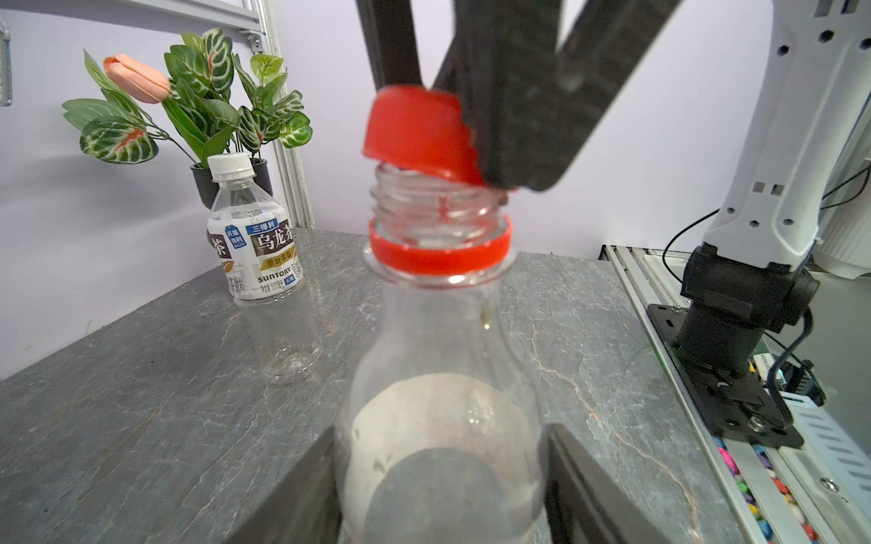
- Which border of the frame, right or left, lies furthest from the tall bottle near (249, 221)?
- right
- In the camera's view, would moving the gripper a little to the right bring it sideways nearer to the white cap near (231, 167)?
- no
